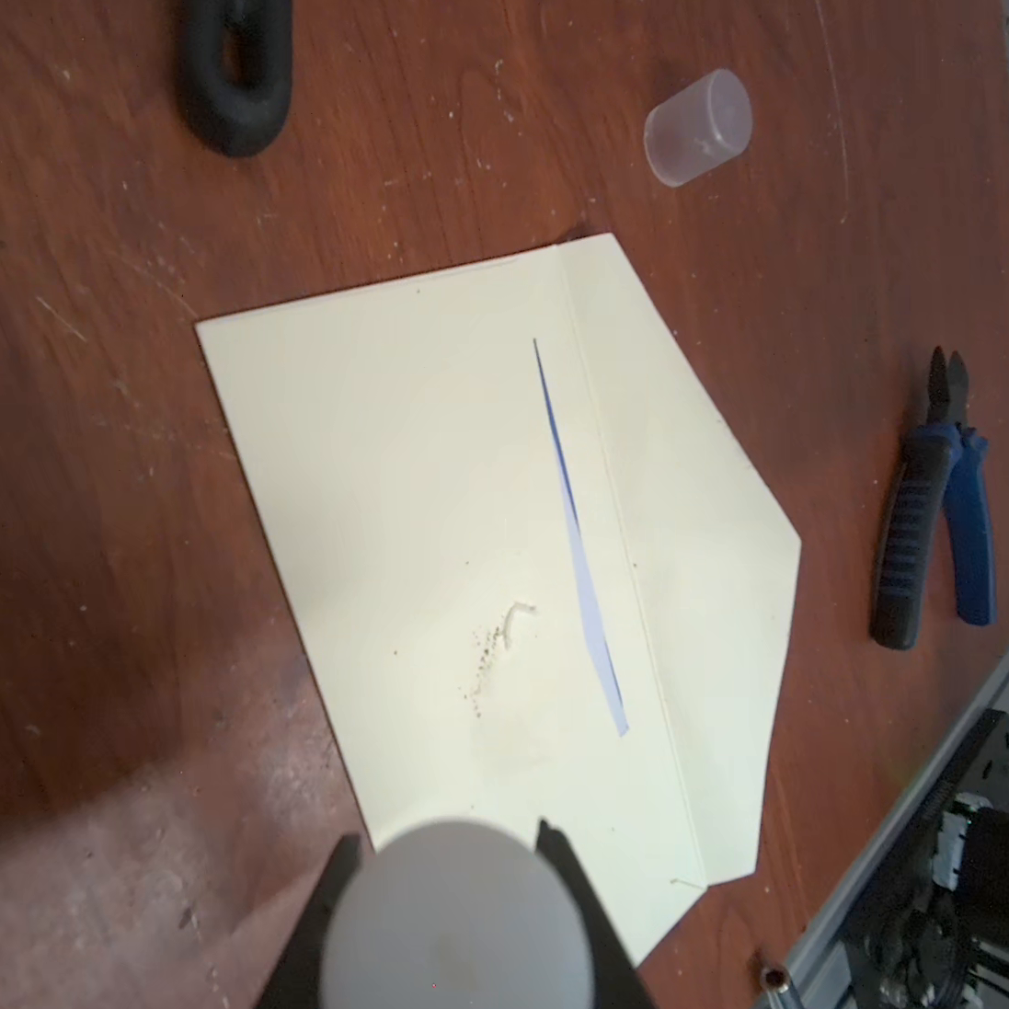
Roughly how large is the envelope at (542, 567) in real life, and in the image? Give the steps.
Actual span ≈ 22.1 cm
Endpoints: (440, 271), (667, 931)
Span in the image = √((667 - 440)² + (931 - 271)²) = 698 px
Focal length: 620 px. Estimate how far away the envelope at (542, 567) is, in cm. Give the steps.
Depth = focal length × actual span / span in the image = 620 × 22.1 / 698 = 19.6 cm
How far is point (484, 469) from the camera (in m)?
0.175
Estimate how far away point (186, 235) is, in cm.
13.2
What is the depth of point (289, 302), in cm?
14.4
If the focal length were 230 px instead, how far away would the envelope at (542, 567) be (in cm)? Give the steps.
Depth = focal length × actual span / span in the image = 230 × 22.1 / 698 = 7.3 cm
